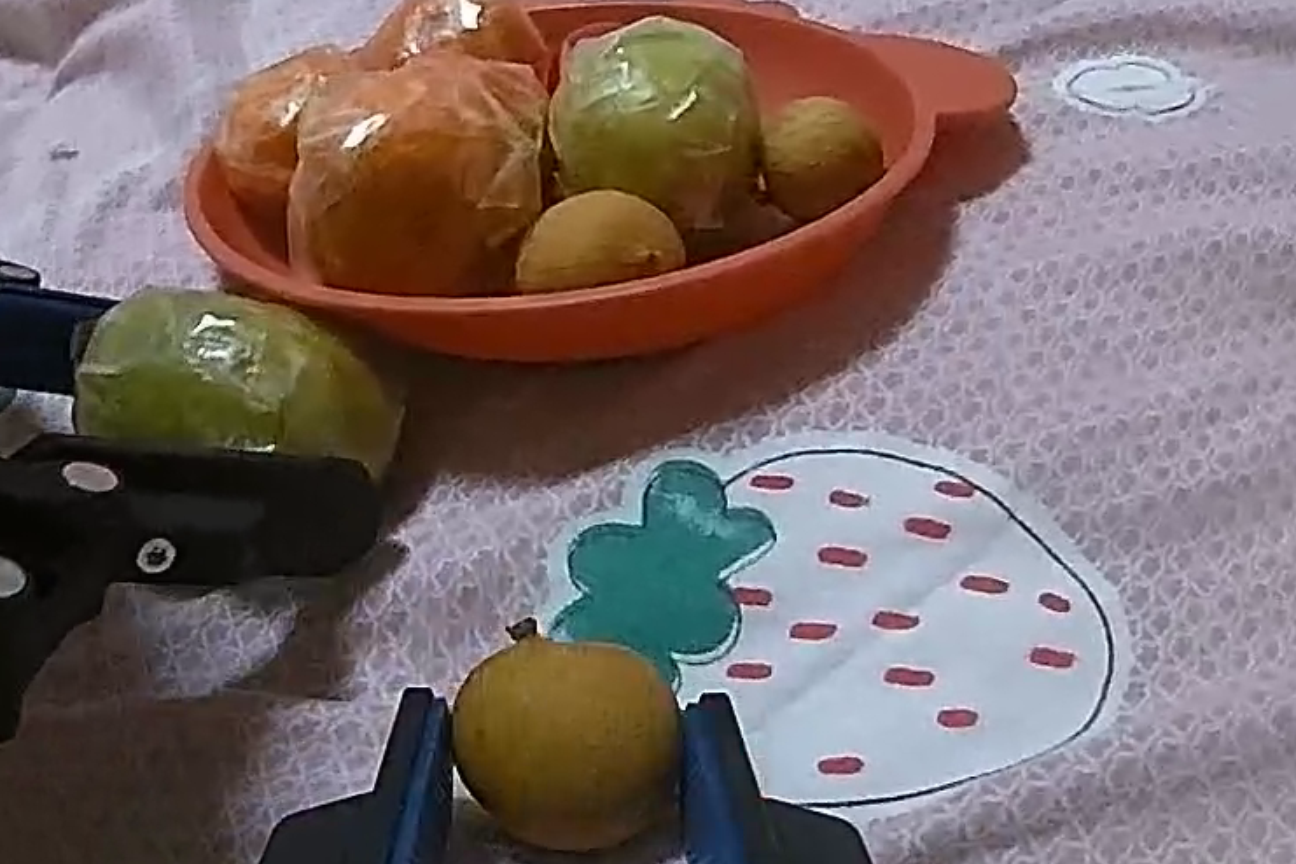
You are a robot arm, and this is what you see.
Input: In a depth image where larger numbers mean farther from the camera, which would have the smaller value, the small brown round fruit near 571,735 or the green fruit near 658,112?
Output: The small brown round fruit
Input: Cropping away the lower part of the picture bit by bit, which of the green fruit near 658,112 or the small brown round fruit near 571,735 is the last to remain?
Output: The green fruit
